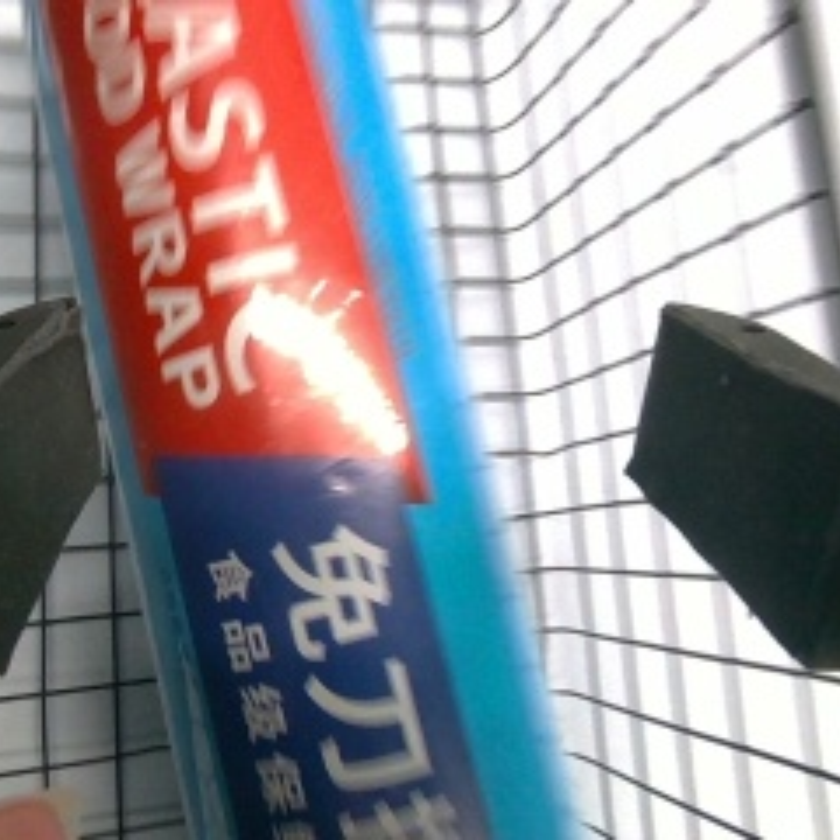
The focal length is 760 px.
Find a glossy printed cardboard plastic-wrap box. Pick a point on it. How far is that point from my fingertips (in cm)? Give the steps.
Where the fingertips would meet: pixel (359, 387), depth ≈ 10.8 cm
Glossy printed cardboard plastic-wrap box: pixel (285, 435), depth ≈ 9.3 cm
Ahead = object depth − fingertip depth = 9.3 − 10.8 = -1.5 cm
Right of the fingertips ≈ -1.0 cm
Down from the fingertips ≈ 0.7 cm
Total distance = √(ahead² + right² + down²) = √((-1.5)² + (-1.0)² + 0.7²) = 1.9 cm
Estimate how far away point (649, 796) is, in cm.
16.3
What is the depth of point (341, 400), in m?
0.10
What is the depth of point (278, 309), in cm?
9.5
